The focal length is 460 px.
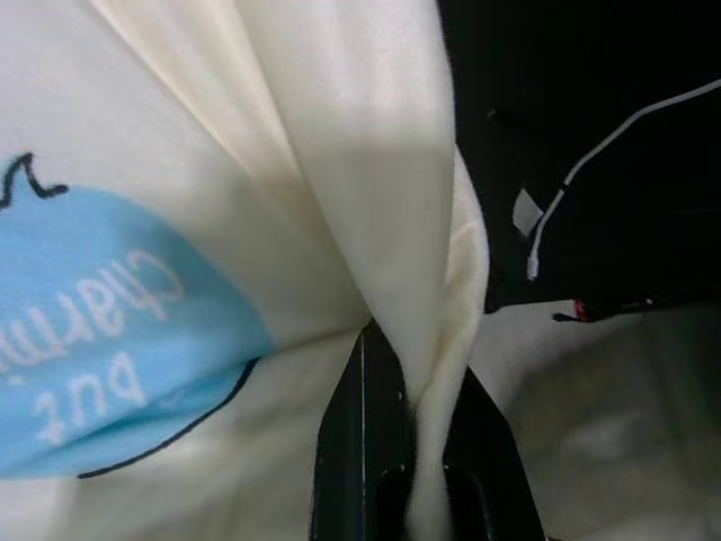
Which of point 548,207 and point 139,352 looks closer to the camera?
point 139,352

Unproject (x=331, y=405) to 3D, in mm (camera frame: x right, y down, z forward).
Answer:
(-4, 21, 66)

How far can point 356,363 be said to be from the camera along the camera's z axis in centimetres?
7.0

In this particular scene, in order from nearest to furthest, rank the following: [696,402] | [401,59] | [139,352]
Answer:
[401,59] → [139,352] → [696,402]

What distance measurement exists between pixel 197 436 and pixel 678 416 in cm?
101.8

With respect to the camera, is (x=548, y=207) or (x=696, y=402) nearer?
(x=548, y=207)

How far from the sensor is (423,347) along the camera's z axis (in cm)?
7.0

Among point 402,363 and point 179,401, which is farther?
point 179,401

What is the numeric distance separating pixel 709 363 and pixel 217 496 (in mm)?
1017

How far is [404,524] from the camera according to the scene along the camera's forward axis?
6.9 cm

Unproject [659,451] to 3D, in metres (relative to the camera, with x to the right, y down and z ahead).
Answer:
(0.556, 0.349, 0.837)

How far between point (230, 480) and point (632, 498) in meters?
0.952

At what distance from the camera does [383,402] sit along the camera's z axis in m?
0.067

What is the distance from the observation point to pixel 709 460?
841 mm

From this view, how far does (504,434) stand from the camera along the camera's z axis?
0.228ft

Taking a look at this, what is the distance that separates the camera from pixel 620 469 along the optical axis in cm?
82.0

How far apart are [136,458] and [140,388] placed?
0.073 feet

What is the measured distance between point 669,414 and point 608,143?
747 mm

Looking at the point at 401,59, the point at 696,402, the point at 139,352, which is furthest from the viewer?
the point at 696,402

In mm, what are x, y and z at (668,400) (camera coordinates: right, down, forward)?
(590, 262, 863)

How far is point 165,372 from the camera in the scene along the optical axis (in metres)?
0.102

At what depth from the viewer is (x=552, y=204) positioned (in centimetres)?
41.3
